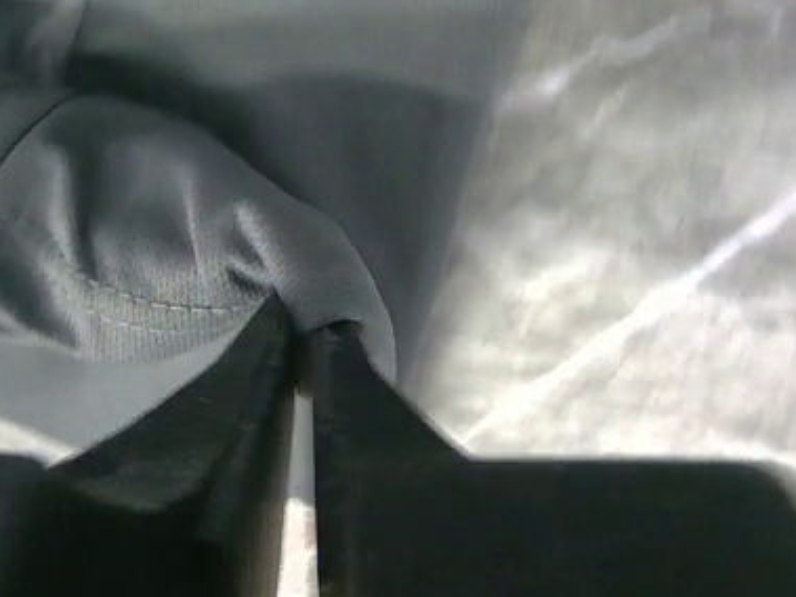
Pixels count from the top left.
Along the approach direction, how far must the gripper still advance to reach the fabric seen at column 152, row 215, in m?
0.014 metres
Looking at the image, how far left or right of the fingertips is the fabric seen at column 152, row 215?
A. 0.028 metres to the left
B. 0.028 metres to the right
A
